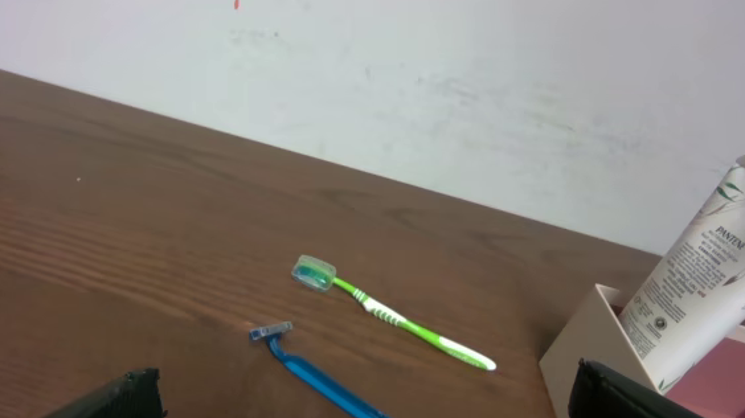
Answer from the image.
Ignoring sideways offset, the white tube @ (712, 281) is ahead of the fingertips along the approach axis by 13.1 cm.
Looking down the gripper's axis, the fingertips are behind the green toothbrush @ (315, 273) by 25.1 cm.
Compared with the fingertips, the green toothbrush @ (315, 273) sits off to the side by 3.6 cm left.
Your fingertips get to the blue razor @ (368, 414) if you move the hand 0.8 cm right, 15.4 cm down and 12.7 cm forward.
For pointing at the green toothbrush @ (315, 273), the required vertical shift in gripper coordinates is down.
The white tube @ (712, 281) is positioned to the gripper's right.
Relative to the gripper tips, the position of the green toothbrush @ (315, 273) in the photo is higher.
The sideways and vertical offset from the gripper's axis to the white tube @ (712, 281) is 19.8 cm right and 5.4 cm down.
